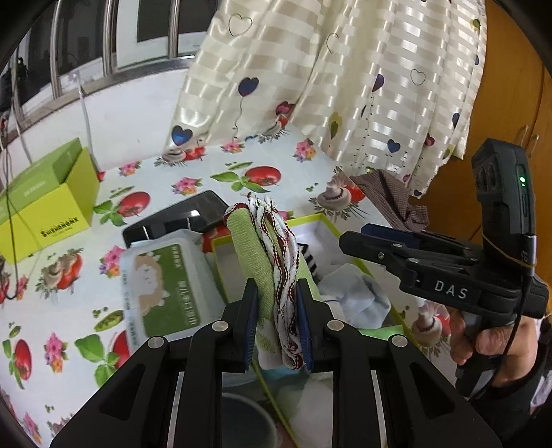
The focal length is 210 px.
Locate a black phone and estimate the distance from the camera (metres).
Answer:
(179,221), 0.283 metres

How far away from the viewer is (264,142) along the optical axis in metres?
0.47

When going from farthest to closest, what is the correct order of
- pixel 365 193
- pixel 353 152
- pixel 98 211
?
pixel 353 152, pixel 365 193, pixel 98 211

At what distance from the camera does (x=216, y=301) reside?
0.17 metres

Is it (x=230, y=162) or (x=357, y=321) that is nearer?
(x=357, y=321)

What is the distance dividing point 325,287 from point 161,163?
40.8 cm

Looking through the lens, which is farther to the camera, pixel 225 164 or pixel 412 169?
pixel 412 169

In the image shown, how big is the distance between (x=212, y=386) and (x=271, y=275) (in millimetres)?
72

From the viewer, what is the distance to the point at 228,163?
1.367ft

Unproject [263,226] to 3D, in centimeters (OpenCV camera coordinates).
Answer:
(-0.7, -0.3, 12.7)

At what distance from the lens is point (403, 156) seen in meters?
0.61

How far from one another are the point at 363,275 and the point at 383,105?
0.58m

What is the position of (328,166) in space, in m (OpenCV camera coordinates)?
(0.098, -0.117, 0.363)

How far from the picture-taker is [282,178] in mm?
392

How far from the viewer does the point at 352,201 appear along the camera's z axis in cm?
32.8

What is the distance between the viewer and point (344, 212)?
0.33 metres

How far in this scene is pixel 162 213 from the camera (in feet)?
0.95

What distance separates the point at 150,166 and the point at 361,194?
1.388 ft

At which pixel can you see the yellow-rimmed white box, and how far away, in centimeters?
(311, 221), 28.6 centimeters

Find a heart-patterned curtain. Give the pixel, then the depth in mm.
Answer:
[345,86], 411 mm

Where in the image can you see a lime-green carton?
(45, 207)
